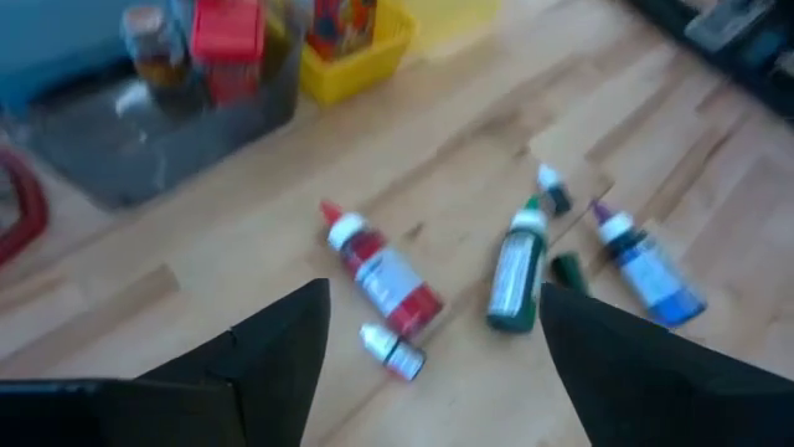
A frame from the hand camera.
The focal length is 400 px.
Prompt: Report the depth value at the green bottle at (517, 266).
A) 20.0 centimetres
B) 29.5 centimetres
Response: B

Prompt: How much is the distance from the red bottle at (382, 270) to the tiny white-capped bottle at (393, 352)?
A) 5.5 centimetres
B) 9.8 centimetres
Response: A

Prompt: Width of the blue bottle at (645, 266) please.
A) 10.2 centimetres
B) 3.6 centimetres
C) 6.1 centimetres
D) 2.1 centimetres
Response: B

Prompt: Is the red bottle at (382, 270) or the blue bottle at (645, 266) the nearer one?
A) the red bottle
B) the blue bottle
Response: A

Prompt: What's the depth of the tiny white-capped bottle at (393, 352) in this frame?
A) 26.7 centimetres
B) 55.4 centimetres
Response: A

